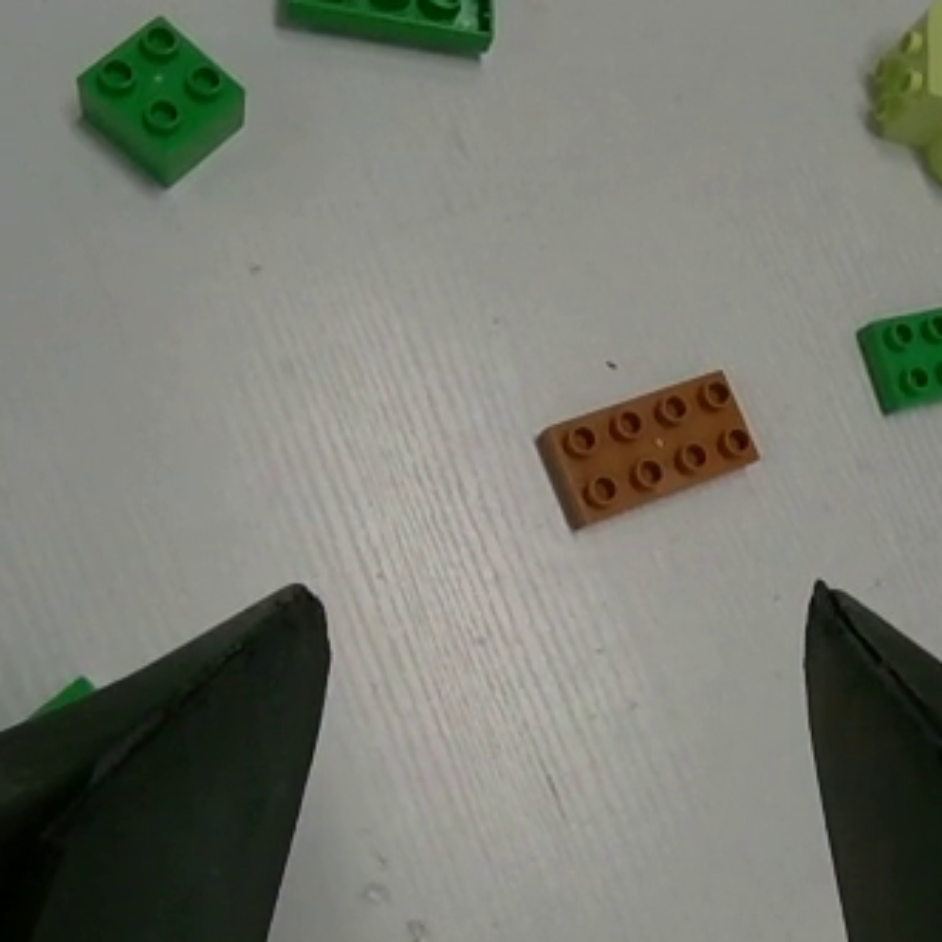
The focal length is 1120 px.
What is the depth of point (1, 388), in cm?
29.2
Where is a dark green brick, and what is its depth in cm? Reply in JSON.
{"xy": [157, 98], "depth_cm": 30.2}
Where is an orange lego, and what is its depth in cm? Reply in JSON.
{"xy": [618, 459], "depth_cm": 33.8}
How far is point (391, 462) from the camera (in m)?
0.32
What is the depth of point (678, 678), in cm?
33.7
